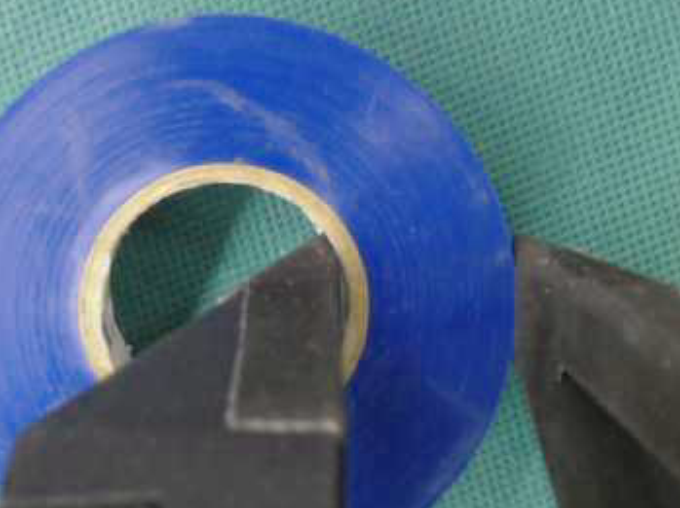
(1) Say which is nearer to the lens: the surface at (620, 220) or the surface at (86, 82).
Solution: surface at (86, 82)
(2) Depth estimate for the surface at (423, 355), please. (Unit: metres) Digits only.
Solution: 0.165
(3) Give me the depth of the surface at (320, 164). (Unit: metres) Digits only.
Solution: 0.160
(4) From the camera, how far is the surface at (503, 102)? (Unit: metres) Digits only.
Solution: 0.181
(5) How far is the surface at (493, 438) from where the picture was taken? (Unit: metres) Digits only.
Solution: 0.187
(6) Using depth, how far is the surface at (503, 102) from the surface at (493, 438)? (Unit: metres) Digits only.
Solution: 0.049
